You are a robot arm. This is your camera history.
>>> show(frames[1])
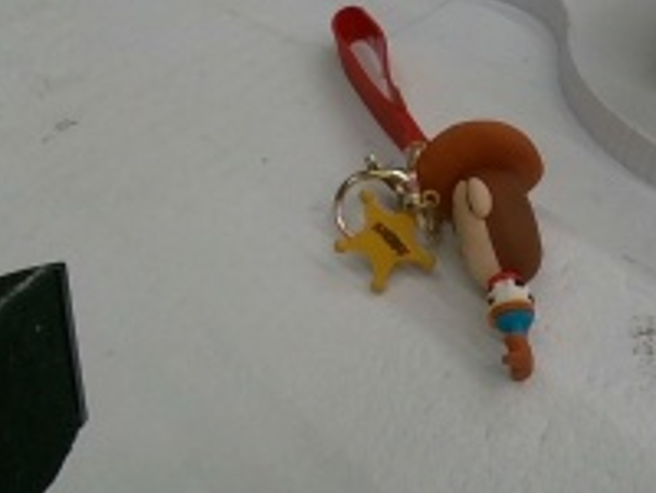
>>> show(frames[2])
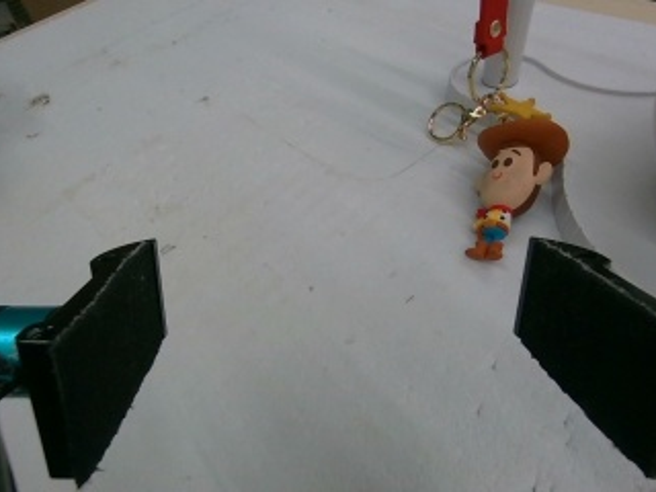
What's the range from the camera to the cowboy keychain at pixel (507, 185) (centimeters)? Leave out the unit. 20.8
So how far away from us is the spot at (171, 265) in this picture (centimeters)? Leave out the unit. 22.2
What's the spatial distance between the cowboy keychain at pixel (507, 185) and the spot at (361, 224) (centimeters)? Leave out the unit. 6.9
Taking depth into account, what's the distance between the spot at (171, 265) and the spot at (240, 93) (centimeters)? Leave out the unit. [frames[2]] 15.9
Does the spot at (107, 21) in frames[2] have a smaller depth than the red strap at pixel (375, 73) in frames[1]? No
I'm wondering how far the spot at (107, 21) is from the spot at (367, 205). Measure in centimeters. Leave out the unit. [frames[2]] 40.2
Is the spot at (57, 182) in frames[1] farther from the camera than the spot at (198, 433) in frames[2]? Yes
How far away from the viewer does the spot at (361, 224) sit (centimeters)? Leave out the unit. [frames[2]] 22.6
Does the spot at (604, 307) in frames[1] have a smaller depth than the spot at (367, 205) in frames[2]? Yes
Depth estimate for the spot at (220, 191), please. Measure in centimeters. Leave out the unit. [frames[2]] 25.5
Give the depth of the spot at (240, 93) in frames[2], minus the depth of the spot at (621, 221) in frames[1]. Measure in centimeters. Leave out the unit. 9.9
